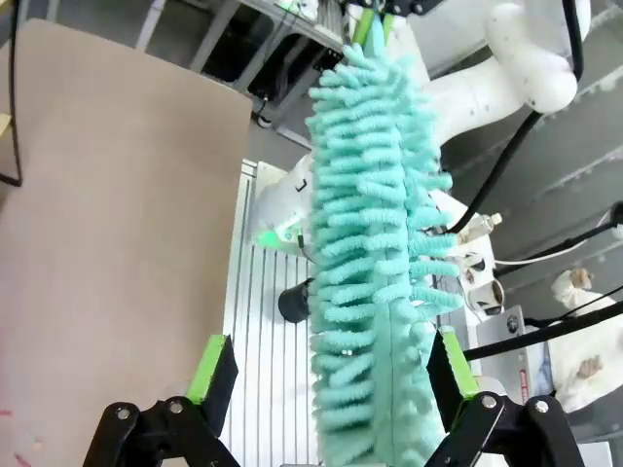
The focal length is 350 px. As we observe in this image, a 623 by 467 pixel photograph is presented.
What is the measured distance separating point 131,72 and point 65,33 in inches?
9.27

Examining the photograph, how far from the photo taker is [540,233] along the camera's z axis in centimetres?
199.3

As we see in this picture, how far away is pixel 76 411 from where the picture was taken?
37.1 cm

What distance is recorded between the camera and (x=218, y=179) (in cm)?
71.4

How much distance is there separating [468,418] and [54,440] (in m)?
0.515

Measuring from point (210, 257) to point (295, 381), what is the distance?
0.964 feet

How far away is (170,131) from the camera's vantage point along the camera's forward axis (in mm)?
683

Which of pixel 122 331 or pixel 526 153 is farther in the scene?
pixel 526 153

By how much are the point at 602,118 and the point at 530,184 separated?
0.710 m

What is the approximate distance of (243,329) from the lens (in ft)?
2.218

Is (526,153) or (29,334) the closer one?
(29,334)

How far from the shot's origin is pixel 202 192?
672 mm

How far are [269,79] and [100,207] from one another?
1.620m

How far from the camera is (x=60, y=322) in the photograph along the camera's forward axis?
410 mm

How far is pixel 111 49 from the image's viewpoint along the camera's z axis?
2.165ft

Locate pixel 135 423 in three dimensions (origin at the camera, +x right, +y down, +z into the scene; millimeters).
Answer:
(-52, 49, 82)

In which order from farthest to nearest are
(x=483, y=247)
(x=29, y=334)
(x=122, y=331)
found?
(x=483, y=247)
(x=122, y=331)
(x=29, y=334)

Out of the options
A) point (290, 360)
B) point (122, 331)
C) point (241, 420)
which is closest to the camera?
point (122, 331)

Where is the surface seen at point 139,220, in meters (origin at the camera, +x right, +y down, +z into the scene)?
(-0.313, -0.055, 0.561)

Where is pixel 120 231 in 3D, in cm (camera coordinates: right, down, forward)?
(-33.6, -3.5, 53.0)

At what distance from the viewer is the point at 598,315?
0.317 m

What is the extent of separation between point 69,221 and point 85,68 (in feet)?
1.312

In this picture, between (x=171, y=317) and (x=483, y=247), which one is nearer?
(x=171, y=317)
